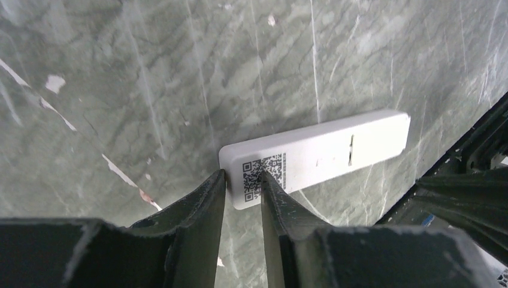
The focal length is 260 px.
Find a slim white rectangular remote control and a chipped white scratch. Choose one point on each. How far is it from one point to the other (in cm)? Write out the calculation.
Slim white rectangular remote control: pixel (309, 154), depth ≈ 15.6 cm
Chipped white scratch: pixel (55, 82), depth ≈ 11.0 cm
Gap in the image plane ≈ 12.3 cm
Depth gap = 15.6 − 11.0 = 4.6 cm
Total distance = √(gap in the image plane² + depth gap²) = √(12.3² + 4.6²) = 13.1 cm
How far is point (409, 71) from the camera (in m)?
0.213
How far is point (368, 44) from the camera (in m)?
0.184
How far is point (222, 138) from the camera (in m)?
0.155
